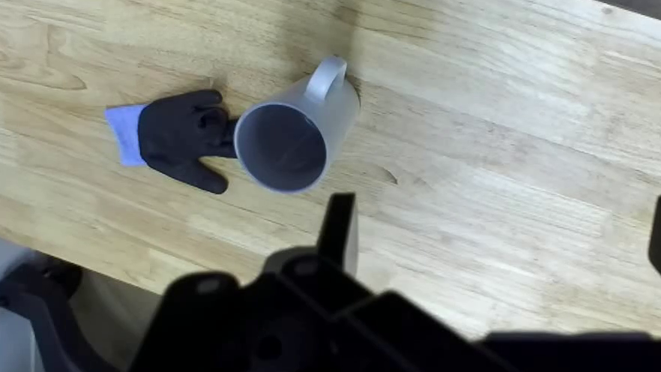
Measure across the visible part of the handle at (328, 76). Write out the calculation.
Physical size ≈ 4.4 cm
Opposite edges: (310, 100), (342, 59)
Size in the image = √((342 − 310)² + (100 − 59)²) = 52 px
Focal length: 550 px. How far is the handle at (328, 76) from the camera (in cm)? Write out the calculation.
Distance from the camera = focal length × physical size / size in the image = 550 × 4.4 / 52 = 46.5 cm
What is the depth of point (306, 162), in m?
0.523
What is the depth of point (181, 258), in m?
0.702
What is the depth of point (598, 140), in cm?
53.8
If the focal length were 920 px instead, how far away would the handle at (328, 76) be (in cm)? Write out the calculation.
Distance from the camera = focal length × physical size / size in the image = 920 × 4.4 / 52 = 77.8 cm
